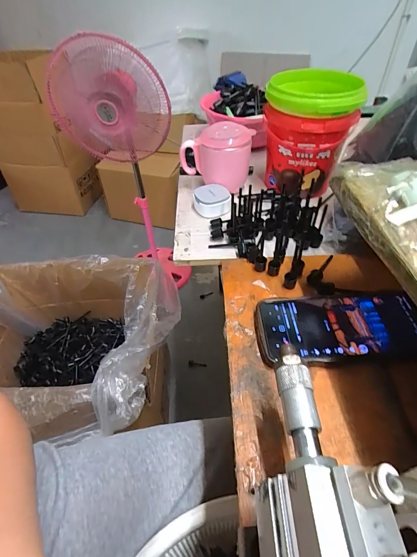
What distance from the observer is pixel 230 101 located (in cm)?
62.4

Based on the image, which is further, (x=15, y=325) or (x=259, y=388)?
(x=15, y=325)

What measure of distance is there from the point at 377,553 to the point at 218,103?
0.692m

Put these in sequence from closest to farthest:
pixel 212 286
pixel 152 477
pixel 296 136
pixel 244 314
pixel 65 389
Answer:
pixel 244 314
pixel 152 477
pixel 296 136
pixel 65 389
pixel 212 286

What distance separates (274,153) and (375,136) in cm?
16.1

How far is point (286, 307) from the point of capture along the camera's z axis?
32.8 centimetres

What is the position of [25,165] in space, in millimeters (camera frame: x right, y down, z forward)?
(-969, -599, 1635)

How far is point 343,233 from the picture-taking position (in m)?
0.389

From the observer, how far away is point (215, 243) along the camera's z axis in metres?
0.429

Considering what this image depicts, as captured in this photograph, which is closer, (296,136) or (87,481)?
(87,481)

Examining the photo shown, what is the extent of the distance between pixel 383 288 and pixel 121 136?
847 millimetres

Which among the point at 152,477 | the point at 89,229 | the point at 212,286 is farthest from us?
the point at 89,229

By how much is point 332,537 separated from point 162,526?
291 millimetres

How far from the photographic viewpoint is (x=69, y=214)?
181.9cm

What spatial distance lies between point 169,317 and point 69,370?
0.379 m

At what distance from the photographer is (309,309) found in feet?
1.077

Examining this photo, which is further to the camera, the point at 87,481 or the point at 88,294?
the point at 88,294

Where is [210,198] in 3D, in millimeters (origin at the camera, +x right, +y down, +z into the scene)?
(3, -121, 469)

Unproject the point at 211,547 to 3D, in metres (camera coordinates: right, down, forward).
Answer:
(0.004, 0.340, 0.390)

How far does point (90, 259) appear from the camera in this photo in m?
0.809

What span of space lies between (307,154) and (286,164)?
3.5 centimetres

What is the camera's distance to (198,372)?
1075 millimetres

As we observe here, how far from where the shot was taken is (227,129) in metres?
0.460
